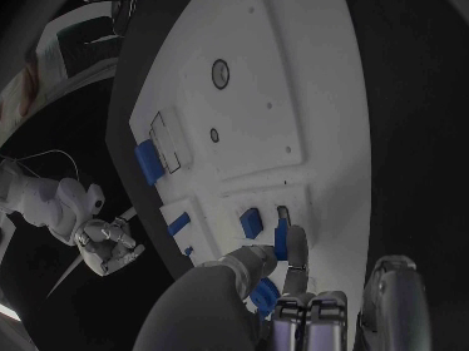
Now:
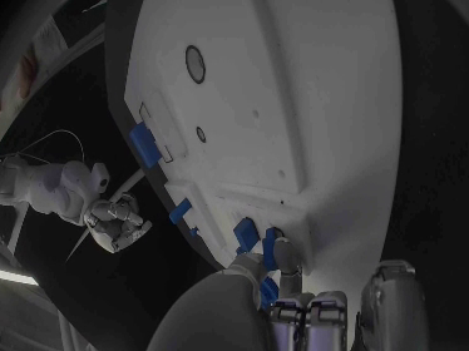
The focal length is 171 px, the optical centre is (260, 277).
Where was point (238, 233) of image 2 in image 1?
[245, 220]
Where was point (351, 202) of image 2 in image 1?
[342, 161]
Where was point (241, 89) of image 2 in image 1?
[259, 88]
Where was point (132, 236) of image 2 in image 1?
[123, 259]
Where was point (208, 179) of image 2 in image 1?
[211, 186]
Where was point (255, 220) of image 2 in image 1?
[260, 207]
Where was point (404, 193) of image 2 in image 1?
[378, 142]
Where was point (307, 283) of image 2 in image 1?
[309, 267]
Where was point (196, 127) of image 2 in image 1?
[210, 129]
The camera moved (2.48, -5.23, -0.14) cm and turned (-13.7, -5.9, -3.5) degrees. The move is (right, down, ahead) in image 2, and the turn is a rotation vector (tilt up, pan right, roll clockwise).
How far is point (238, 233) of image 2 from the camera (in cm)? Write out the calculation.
Same point in image 1: (245, 220)
Lens distortion: too large to triangulate
Depth: about 15.1 cm
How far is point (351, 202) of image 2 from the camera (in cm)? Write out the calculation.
Same point in image 1: (342, 161)
Lens distortion: too large to triangulate
Depth: about 7.9 cm
